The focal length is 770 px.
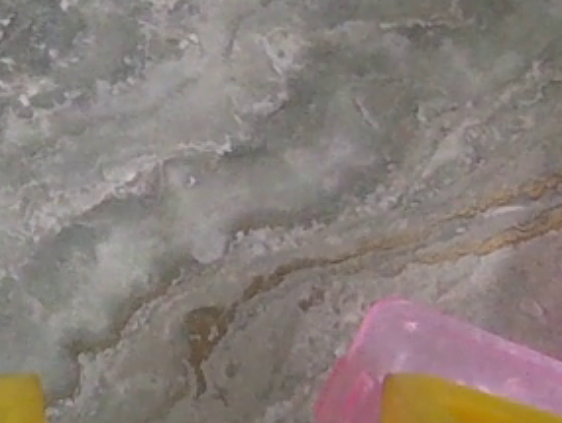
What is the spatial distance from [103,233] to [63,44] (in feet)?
0.11

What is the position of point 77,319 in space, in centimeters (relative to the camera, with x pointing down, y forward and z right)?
(1.9, 13.4, -3.5)

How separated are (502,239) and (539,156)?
15 mm

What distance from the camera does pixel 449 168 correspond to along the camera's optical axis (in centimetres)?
13.0

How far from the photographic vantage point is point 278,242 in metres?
0.13

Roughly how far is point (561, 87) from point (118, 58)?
73 mm

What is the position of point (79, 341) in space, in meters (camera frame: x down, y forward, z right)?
(0.022, 0.134, -0.035)

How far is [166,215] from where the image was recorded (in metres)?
0.13

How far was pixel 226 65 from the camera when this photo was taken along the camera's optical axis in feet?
0.42

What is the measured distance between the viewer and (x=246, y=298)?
13.3 cm

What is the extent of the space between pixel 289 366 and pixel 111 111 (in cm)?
5.3

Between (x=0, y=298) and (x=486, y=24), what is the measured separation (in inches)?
3.73

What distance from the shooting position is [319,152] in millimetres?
130

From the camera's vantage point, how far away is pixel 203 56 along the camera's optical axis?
129mm

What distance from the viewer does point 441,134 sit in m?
0.13

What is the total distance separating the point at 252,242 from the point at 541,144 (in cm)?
5.0

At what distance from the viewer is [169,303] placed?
0.437ft

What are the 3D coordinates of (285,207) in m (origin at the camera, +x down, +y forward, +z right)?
(-0.001, 0.131, 0.001)
